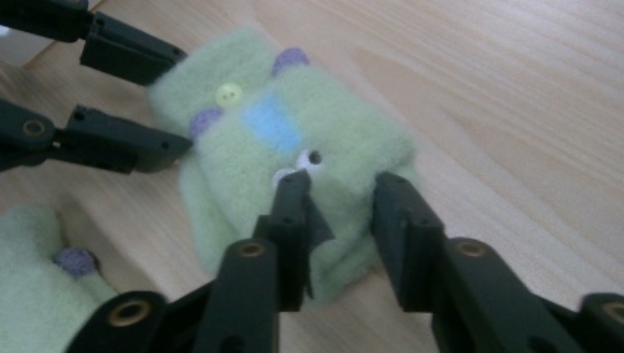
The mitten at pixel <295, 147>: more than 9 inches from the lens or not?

no

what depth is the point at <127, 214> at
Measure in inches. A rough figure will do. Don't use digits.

five inches

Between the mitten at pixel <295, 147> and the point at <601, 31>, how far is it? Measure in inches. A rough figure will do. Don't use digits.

five inches

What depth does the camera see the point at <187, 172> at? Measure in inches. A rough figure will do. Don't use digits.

five inches

